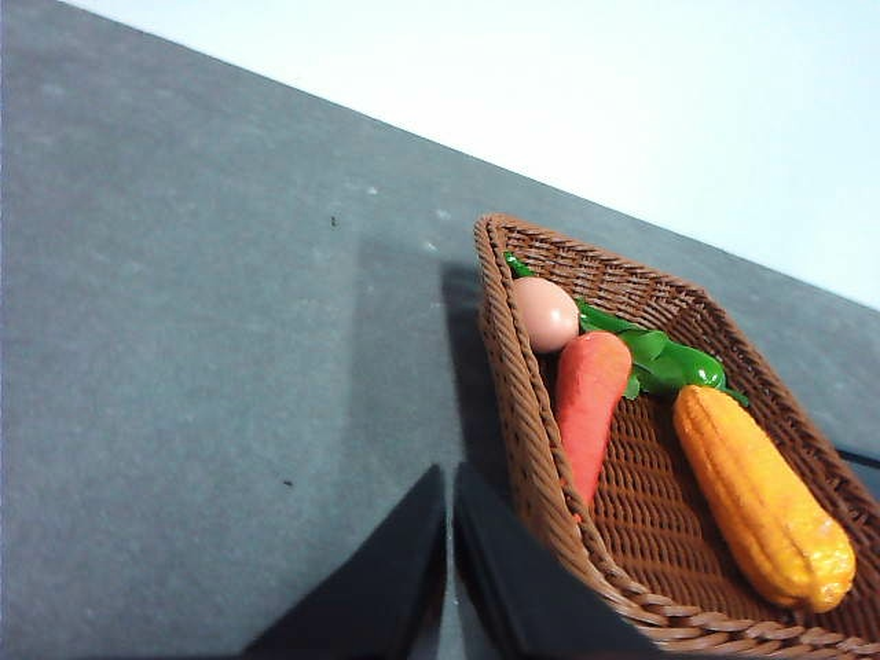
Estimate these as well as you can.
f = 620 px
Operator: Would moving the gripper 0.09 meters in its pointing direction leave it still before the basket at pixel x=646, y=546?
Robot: Yes.
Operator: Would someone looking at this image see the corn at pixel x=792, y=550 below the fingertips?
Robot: Yes.
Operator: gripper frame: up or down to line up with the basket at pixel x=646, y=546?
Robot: down
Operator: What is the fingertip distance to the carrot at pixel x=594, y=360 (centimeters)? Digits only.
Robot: 22.9
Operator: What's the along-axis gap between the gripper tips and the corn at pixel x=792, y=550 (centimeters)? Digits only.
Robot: 11.8
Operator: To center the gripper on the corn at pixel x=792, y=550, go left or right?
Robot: right
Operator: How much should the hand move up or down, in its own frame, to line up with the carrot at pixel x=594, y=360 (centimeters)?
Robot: 6.3 down
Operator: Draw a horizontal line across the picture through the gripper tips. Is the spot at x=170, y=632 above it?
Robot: No.
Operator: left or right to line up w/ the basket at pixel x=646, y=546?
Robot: right
